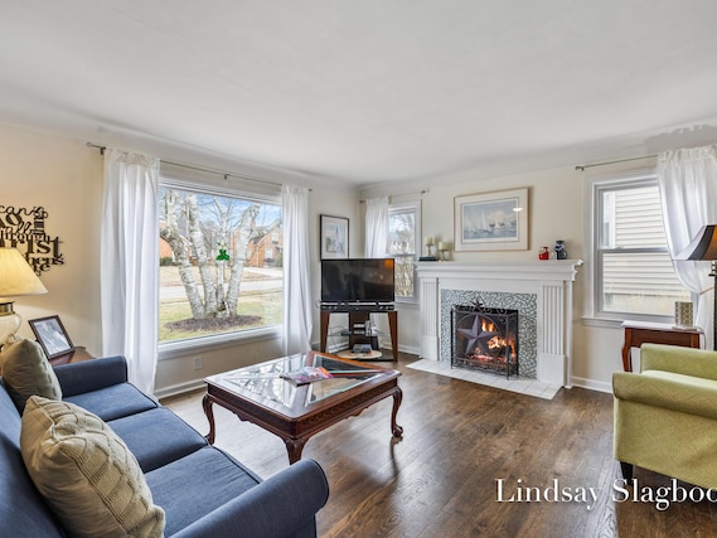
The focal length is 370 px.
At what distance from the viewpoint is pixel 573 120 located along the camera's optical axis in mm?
2835

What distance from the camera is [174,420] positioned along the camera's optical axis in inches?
75.6

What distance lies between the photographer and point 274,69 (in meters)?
2.11

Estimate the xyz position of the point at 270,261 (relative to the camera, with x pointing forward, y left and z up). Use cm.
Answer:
(440, 106, 9)

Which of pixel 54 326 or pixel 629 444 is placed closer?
pixel 629 444

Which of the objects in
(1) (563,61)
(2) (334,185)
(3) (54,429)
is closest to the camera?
(3) (54,429)

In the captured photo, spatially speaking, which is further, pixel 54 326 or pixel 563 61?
pixel 54 326

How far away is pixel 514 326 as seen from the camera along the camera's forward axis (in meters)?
3.98

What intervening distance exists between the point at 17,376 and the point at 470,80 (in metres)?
2.78

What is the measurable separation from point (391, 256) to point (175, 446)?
152 inches

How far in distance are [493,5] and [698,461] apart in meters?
2.39

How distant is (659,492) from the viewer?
198 cm

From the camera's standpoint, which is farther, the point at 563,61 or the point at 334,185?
the point at 334,185

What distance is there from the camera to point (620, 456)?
80.0 inches

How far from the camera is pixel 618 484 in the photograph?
2053mm

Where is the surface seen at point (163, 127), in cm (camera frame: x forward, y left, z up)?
(298, 157, 114)

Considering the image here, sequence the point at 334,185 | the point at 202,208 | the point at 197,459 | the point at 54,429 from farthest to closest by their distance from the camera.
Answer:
the point at 334,185 > the point at 202,208 > the point at 197,459 > the point at 54,429

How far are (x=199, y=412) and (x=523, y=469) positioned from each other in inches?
98.0

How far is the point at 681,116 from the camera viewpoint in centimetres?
272

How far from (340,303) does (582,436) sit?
2828 mm

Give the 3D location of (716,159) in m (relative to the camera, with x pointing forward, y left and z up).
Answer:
(2.92, -2.89, 0.89)

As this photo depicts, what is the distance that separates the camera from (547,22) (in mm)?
1671

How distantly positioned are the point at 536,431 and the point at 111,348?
3.40 m
